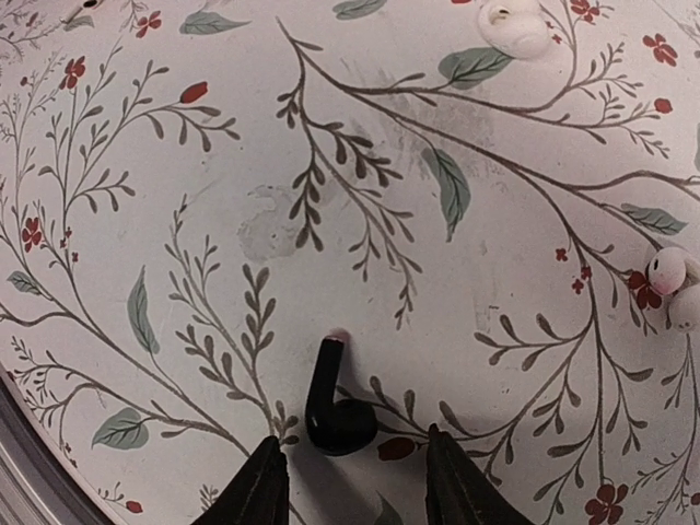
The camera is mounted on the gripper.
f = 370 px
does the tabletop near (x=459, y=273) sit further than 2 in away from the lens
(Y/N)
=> Y
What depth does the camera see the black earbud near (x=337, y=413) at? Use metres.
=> Around 0.096 m.
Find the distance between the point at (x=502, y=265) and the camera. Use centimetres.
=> 9.7 cm.
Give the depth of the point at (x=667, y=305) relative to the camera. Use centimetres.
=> Roughly 8.9 cm.
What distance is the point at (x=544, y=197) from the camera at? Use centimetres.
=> Roughly 9.7 cm from the viewpoint.
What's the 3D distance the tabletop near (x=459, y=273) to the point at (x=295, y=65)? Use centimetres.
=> Around 8.4 cm, point to point.
